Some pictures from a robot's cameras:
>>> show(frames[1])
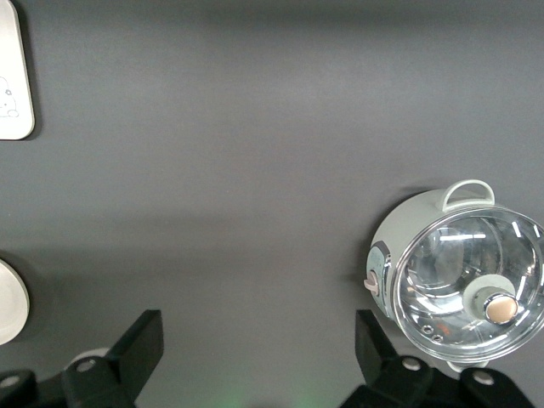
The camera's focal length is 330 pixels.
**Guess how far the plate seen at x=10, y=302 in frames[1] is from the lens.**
603 mm

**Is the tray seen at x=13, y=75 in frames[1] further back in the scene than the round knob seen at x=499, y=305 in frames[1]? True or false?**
true

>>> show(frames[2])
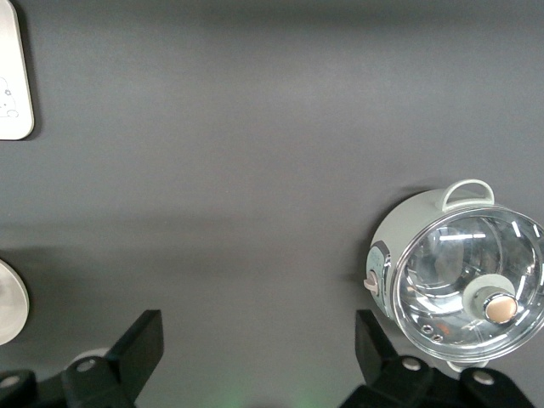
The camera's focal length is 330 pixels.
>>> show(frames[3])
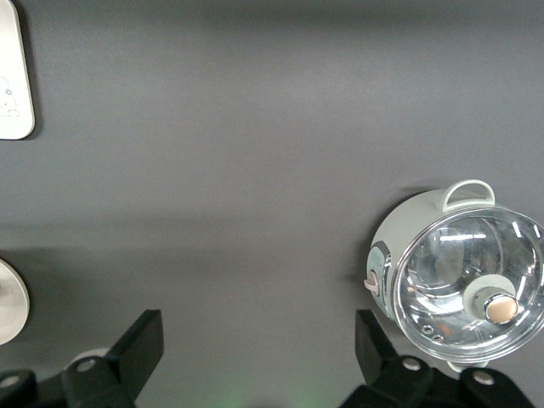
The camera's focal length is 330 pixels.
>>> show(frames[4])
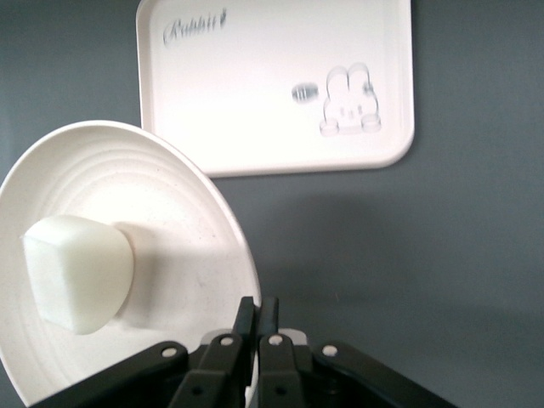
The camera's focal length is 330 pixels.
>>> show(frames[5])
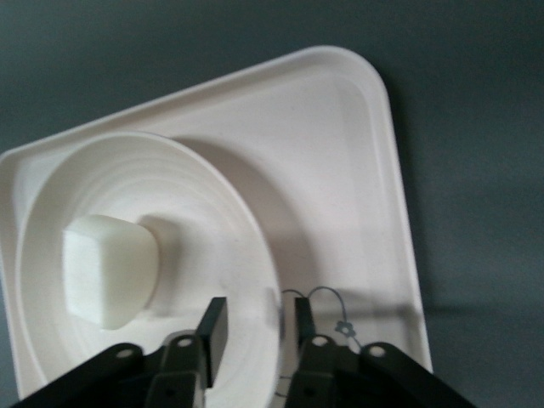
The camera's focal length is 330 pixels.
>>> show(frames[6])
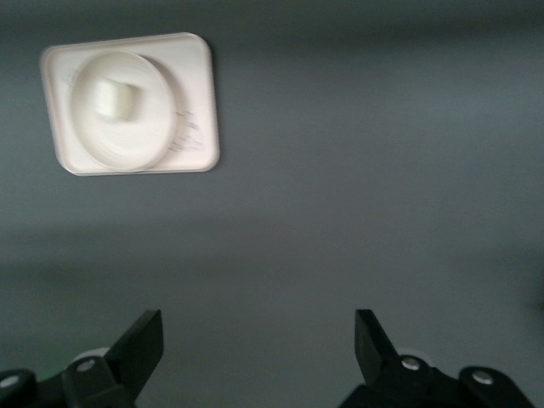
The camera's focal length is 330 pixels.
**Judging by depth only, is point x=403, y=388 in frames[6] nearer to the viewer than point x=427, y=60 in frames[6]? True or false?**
true

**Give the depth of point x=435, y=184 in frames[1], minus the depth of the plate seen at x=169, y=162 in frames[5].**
370 mm

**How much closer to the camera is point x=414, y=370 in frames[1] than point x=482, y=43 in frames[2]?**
407 mm

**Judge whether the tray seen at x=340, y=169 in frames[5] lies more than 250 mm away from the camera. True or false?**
false

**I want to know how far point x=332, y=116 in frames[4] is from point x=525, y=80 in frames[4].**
162 mm

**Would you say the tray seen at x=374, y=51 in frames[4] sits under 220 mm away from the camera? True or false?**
false

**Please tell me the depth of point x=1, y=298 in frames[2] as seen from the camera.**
605 mm

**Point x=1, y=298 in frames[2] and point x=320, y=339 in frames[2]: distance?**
602 mm

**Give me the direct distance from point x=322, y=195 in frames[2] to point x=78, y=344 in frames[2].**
557 mm

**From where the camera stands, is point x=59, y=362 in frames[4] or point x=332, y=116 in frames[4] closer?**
point x=59, y=362 in frames[4]

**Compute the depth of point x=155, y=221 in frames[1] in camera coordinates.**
579 mm

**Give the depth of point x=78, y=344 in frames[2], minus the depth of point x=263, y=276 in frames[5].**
459 mm

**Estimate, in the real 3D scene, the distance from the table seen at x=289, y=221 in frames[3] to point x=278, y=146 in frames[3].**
131 mm

